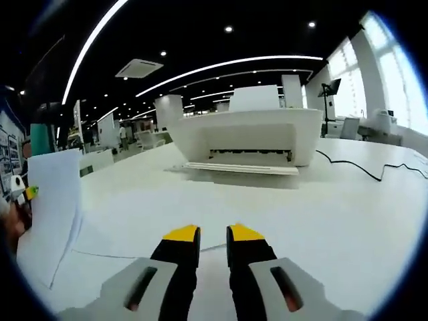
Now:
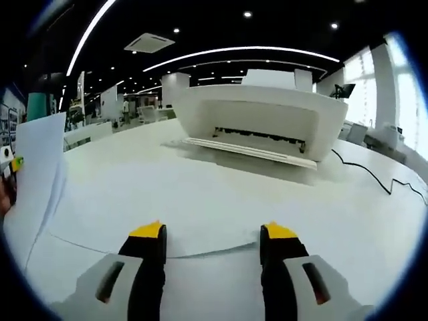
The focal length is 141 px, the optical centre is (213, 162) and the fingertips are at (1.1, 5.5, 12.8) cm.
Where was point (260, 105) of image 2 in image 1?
[245, 126]
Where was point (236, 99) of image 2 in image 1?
[225, 124]
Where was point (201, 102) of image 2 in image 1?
[196, 130]
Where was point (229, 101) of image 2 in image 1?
[218, 126]
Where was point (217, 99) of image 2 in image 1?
[208, 126]
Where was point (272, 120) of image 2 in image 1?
[258, 137]
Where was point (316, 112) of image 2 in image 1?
[294, 124]
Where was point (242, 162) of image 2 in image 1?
[236, 178]
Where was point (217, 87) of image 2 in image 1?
[207, 117]
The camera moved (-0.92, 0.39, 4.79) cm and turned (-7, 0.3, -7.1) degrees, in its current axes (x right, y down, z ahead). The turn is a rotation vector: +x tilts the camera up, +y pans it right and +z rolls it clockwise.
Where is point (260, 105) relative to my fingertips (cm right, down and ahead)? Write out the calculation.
Match in image 1: (245, 126)
Lens distortion: small
Without the rotation = (245, 126) rotated by (7, -0.3, 7.1) degrees = (251, 112)
Disparity in x = 251 - 260 = -9 px, too small to triangulate
Estimated depth ≈ 27.1 cm
Right of the camera ≈ 10.0 cm
Down from the camera ≈ -12.1 cm
From the fingertips = (right, down, depth) - fingertips = (10.0, -12.1, 27.1) - (1.1, 5.5, 12.8) = (8.9, -17.6, 14.3) cm
Would closing now pinch that exact spot? no
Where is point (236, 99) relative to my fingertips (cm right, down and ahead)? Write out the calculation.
Match in image 1: (225, 124)
Lens distortion: small
Without the rotation = (225, 124) rotated by (7, -0.3, 7.1) degrees = (231, 107)
Disparity in y = 107 - 99 = 8 px, too small to triangulate
Estimated depth ≈ 25.6 cm
Right of the camera ≈ 4.5 cm
Down from the camera ≈ -12.5 cm
From the fingertips = (right, down, depth) - fingertips = (4.5, -12.5, 25.6) - (1.1, 5.5, 12.8) = (3.4, -18.0, 12.8) cm
Would closing now pinch that exact spot? no
